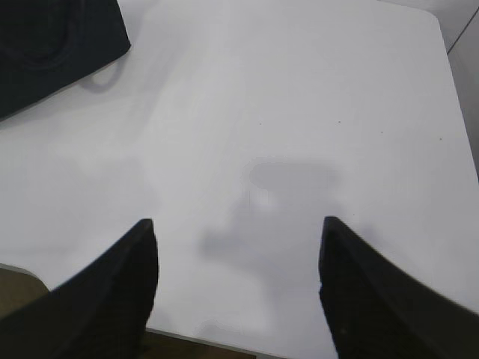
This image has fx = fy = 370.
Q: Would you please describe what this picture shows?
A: A wrist or gripper camera looks down at a mostly empty, glossy white surface, with two dark gripper fingers at the bottom edge and a dark object partly visible in the top left corner.
Q: Distance from the jaw tips to the point @ x=56, y=41 along the approach axis? Round it.
A: About 11 inches.
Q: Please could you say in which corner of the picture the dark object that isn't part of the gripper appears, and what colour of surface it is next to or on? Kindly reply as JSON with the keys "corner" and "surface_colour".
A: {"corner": "top left", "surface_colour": "white"}
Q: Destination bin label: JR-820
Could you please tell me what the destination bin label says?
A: The destination bin label is JR-820.
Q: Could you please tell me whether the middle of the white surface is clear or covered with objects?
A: The middle of the white surface is clear.
Q: lateral offset of the point @ x=56, y=41 from the gripper fingers? Round it.
A: Left 7 inches.
